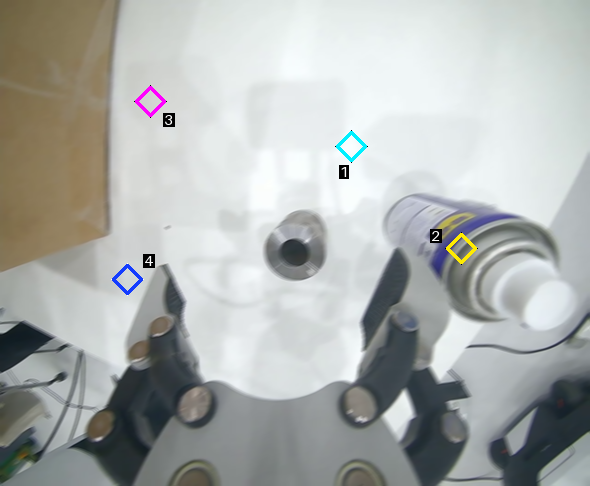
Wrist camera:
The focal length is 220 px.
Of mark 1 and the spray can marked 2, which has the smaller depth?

Closer: the spray can marked 2

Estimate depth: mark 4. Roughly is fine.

Close to 24 centimetres.

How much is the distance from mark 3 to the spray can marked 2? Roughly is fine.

About 23 centimetres, straight-line.

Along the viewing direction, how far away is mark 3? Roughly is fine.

17 centimetres or so.

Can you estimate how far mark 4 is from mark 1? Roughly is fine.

approx 26 centimetres

